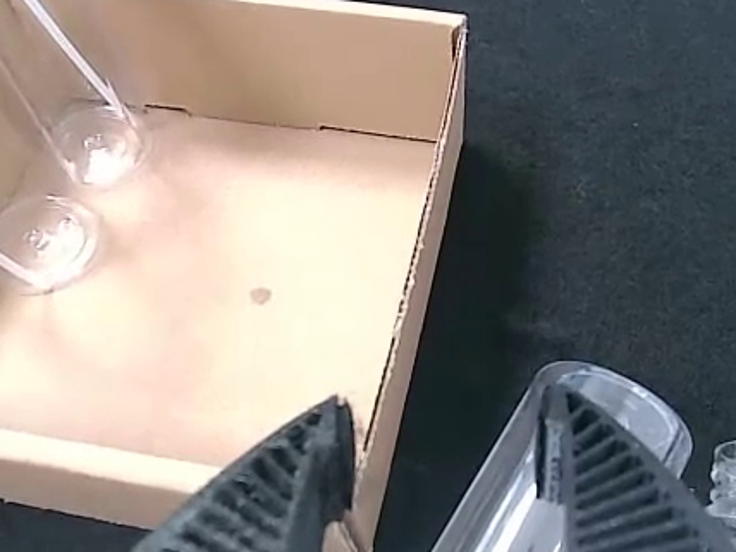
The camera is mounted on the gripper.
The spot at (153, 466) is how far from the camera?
Somewhere near 6.2 in.

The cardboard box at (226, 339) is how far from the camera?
Somewhere near 9.2 in.

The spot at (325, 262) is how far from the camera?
Somewhere near 9.6 in.

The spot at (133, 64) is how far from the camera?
Somewhere near 10.5 in.

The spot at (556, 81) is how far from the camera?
Somewhere near 11.1 in.

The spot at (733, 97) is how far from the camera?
Somewhere near 10.6 in.

